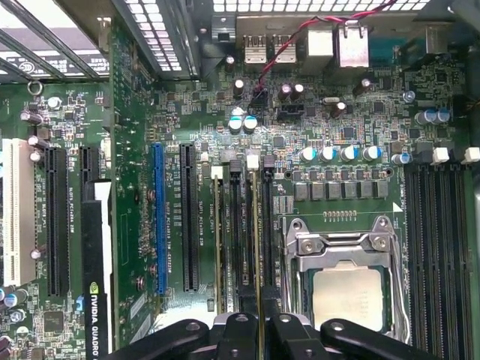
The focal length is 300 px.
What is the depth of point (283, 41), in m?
0.176
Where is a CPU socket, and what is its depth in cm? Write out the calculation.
Position in the image: (349, 296)
Endpoints: (282, 280), (402, 278)
Apparent size = sqrt((402 - 282)^2 + (280 - 278)^2) = 120 px
True size ≈ 7.6 cm
Distance = focal length * true size / apparent size = 300 * 7.6 / 120 = 19.0 cm
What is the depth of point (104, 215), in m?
0.117
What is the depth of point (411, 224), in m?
0.191
